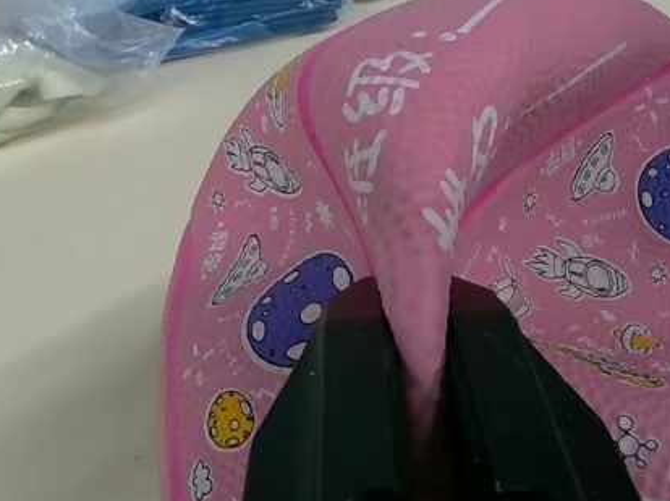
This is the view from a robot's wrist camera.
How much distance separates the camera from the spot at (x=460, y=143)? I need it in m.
0.082m
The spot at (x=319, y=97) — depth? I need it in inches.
4.3in
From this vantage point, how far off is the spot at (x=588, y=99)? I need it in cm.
12.9cm
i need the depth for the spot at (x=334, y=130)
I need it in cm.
9.9cm
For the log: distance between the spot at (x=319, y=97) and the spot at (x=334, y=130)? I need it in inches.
0.5in
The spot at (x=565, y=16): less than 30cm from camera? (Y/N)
Y
